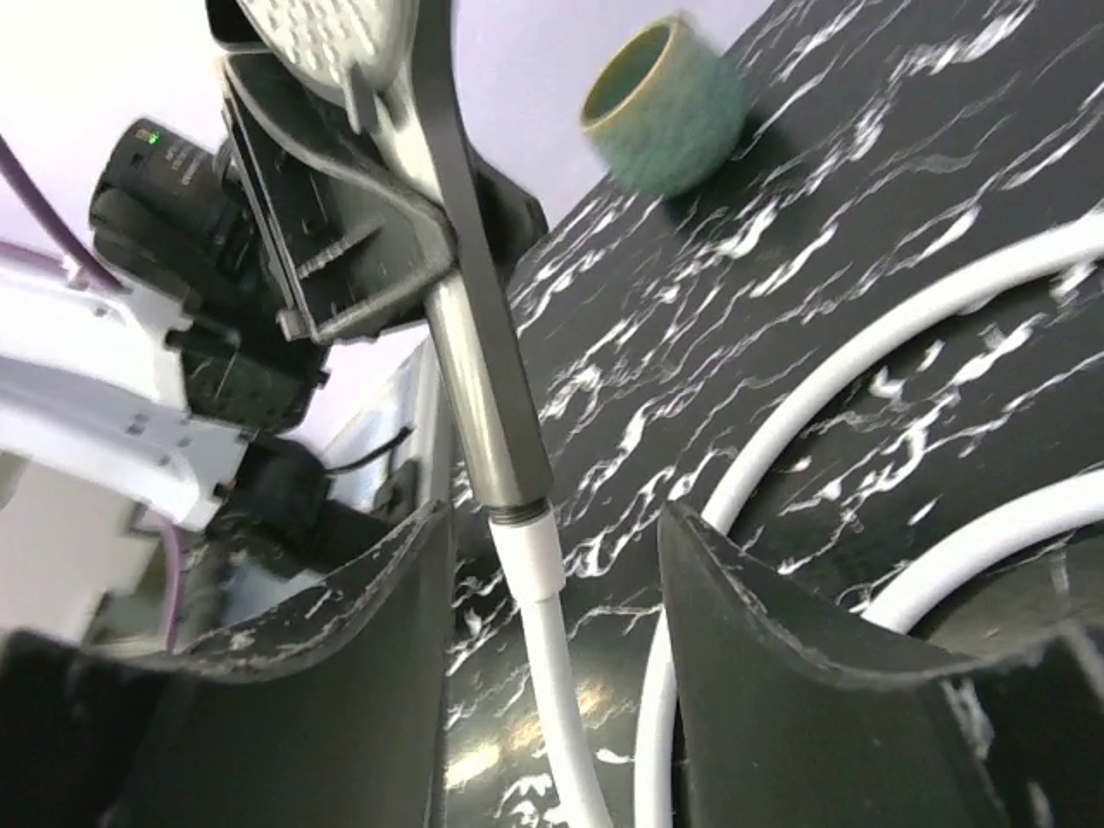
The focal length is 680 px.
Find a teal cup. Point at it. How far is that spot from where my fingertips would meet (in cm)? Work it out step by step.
Where the fingertips would meet: pixel (550, 509), depth ≈ 14.9 cm
Teal cup: pixel (664, 107), depth ≈ 43.0 cm
Ahead = object depth − fingertip depth = 43.0 − 14.9 = 28.1 cm
Right of the fingertips ≈ 7.0 cm
Down from the fingertips ≈ -22.0 cm
Straight-line distance = √(ahead² + right² + down²) = √(28.1² + 7.0² + (-22.0)²) = 36.4 cm
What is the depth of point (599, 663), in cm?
33.1
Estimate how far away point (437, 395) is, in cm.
67.3
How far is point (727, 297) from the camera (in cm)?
39.6
